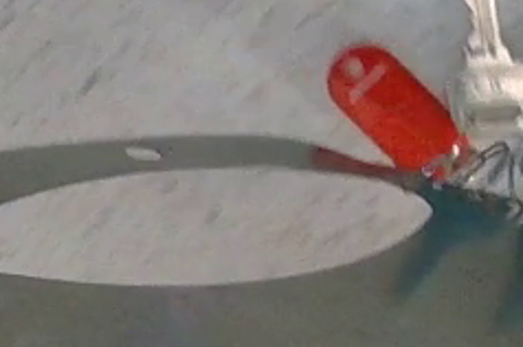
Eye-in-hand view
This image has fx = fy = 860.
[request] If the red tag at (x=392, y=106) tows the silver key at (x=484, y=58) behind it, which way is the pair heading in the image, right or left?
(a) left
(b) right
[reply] a
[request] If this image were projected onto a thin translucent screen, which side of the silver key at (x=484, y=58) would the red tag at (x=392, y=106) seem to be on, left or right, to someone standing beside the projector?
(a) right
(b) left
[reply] b
